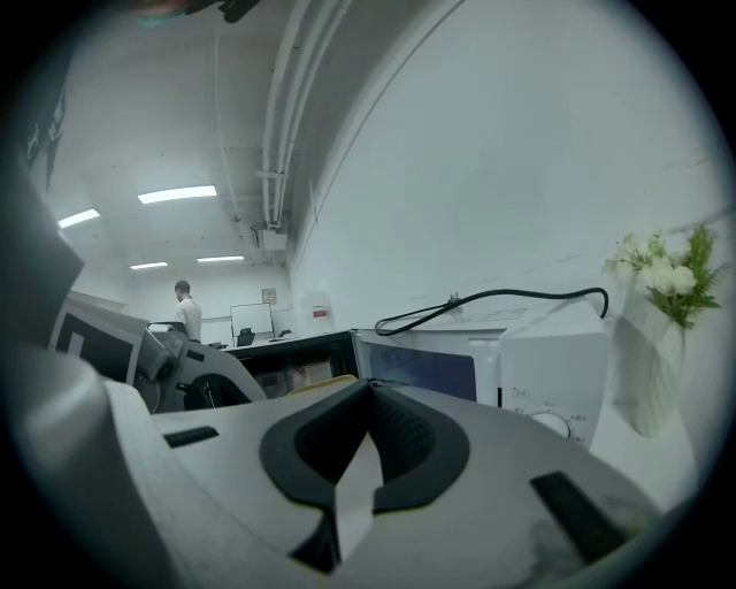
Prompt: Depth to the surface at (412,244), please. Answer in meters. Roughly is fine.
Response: 0.68 m

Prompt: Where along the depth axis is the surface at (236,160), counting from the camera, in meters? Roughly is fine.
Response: 2.07 m

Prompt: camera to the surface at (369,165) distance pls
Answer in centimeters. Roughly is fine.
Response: 89 cm

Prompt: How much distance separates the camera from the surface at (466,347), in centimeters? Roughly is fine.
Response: 18 cm

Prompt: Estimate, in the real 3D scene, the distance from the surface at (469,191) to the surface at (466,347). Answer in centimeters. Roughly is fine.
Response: 49 cm

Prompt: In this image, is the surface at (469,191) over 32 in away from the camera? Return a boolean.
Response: False

